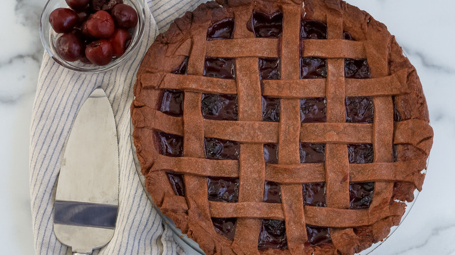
Work out how far the spot at pixel (240, 107) is from the camera's viewpoint.
=> The distance from the camera to the spot at pixel (240, 107) is 0.58 m.
At what distance from the camera does the spot at pixel (265, 74) appear?
=> From the viewpoint of this photo, the spot at pixel (265, 74) is 0.59 m away.
Guess how far the dark red cherry seen at (63, 20) is from the lens.
=> The dark red cherry seen at (63, 20) appears at a camera distance of 0.59 m.
Camera distance of the pie server seen at (88, 179)?
=> The range from the camera to the pie server seen at (88, 179) is 0.60 m.
Could you estimate how far the spot at pixel (79, 212) is from the camera?
=> Looking through the camera, the spot at pixel (79, 212) is about 0.60 m away.
how far away is the spot at pixel (22, 117) from the pie server seen at (88, 179)
=> The distance from the pie server seen at (88, 179) to the spot at pixel (22, 117) is 0.10 m.
How far away does the spot at pixel (22, 117) sit from the point where this was shot?
=> Looking through the camera, the spot at pixel (22, 117) is about 0.64 m away.
